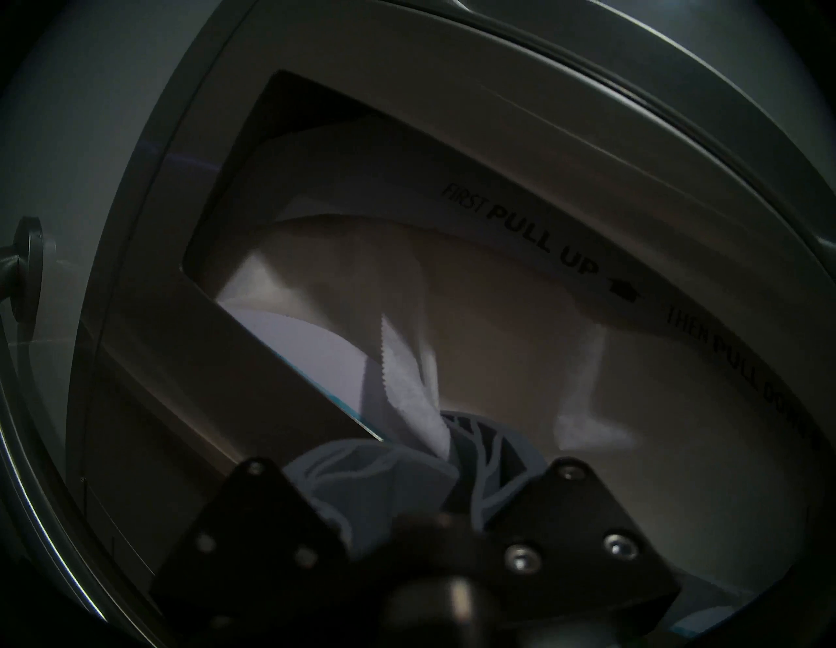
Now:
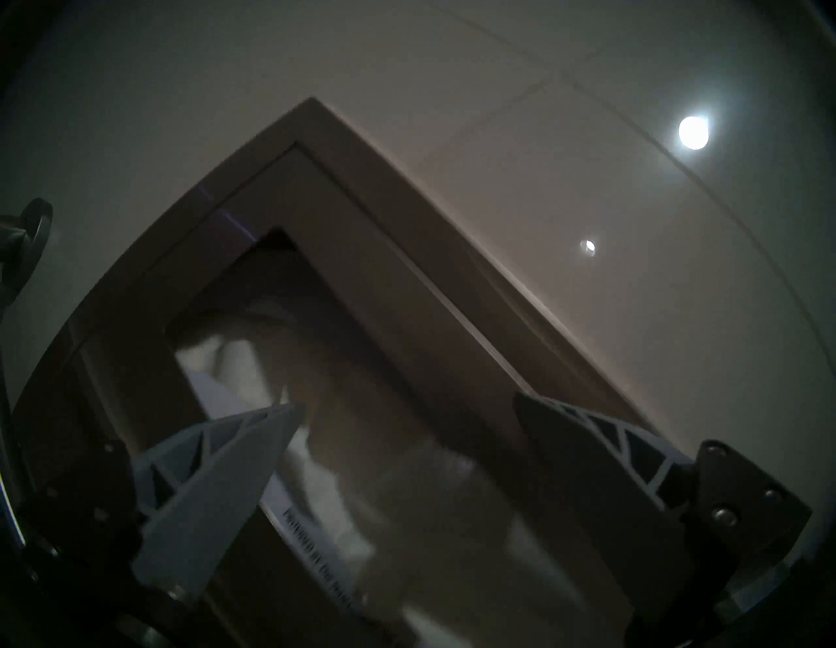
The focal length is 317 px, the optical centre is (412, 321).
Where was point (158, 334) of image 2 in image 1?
[175, 279]
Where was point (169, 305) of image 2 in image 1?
[176, 238]
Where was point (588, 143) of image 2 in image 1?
out of view
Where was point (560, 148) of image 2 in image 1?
out of view
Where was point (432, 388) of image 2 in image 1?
[598, 208]
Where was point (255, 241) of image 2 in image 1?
[254, 106]
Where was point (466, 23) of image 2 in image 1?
out of view
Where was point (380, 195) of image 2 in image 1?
out of view
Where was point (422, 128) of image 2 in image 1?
out of view
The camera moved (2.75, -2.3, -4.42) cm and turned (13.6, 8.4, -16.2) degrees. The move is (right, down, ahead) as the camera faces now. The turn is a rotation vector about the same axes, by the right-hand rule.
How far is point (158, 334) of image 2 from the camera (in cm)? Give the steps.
Same point in image 1: (175, 279)
Lens distortion: too large to triangulate
Estimated depth ≈ 13.9 cm
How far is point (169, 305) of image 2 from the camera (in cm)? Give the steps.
Same point in image 1: (176, 238)
Lens distortion: too large to triangulate
Estimated depth ≈ 14.2 cm
